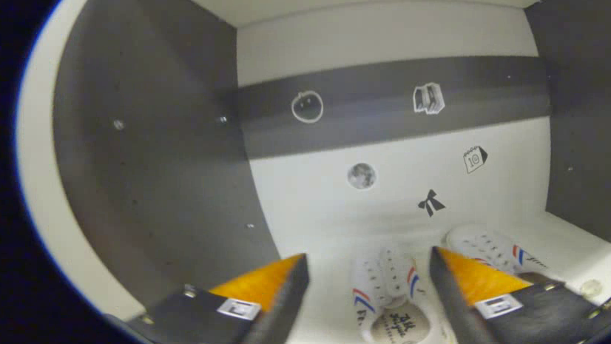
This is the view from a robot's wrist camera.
Operator: In the actual world, point [434, 129] is how far from point [235, 79], in cm? Tell me briefly.
Robot: The distance is about 31.6cm.
Operator: Let me know how far beyond point [180, 240] point [434, 129] sits along the viewing direction. Measure in cm. Tell me briefly.
Robot: Point [434, 129] sits 9.1cm further back.
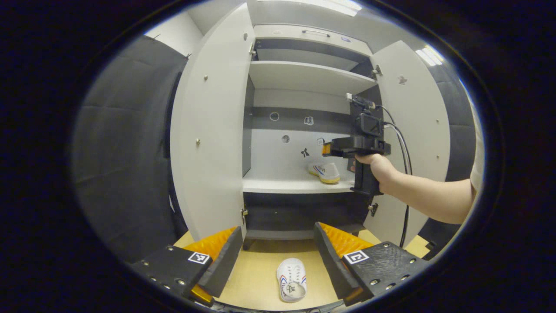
Operator: In the actual world, point [206, 106] is how far from point [349, 174], in cm? Tell me briefly.
Robot: The distance is about 60.6cm.
Operator: Let me know how far beyond point [315, 250] point [349, 174] sits along the viewing direction. Measure in cm. Tell me briefly.
Robot: Point [349, 174] sits 14.6cm further back.
